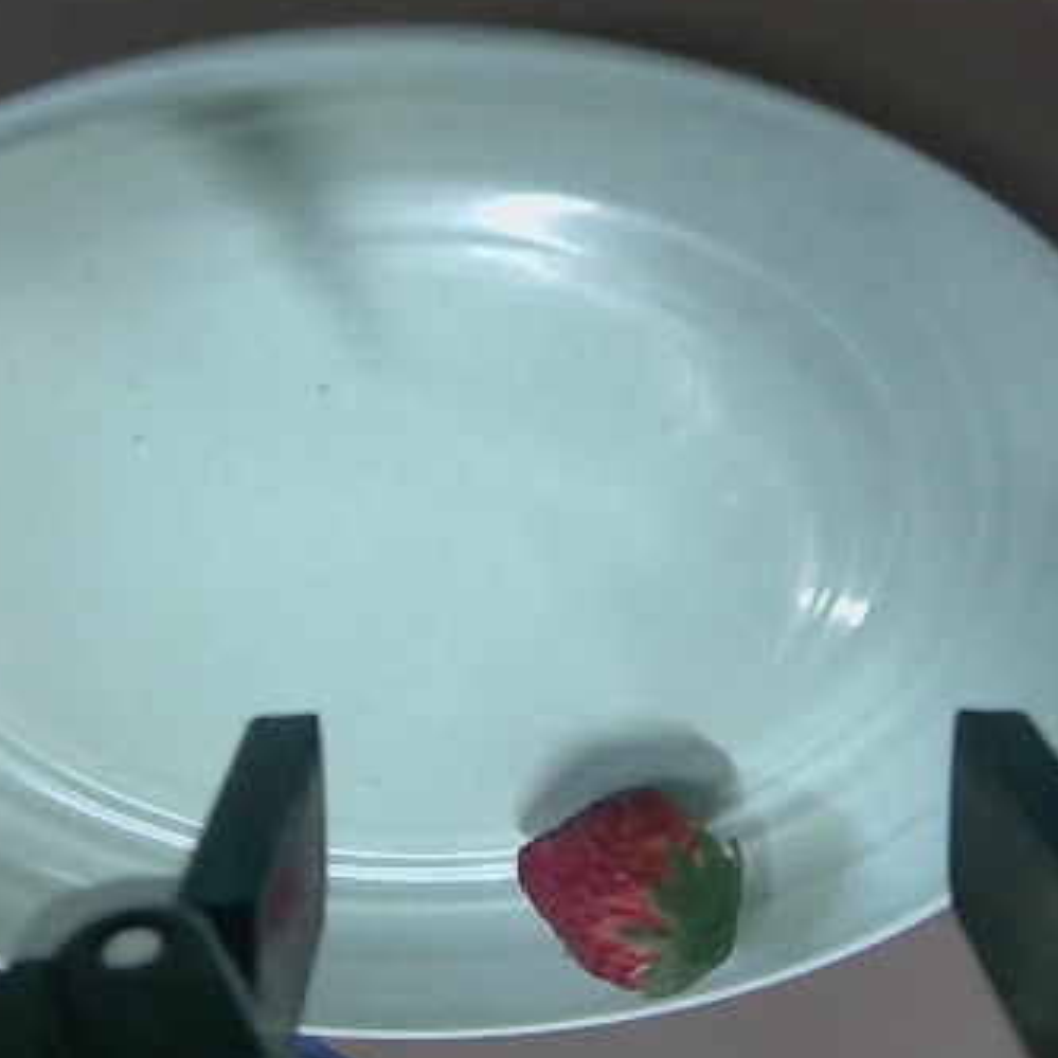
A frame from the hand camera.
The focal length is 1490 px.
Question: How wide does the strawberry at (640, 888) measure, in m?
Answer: 0.029

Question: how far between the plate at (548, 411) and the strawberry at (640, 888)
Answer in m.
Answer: 0.088

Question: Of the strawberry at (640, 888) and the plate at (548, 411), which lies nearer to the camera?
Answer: plate

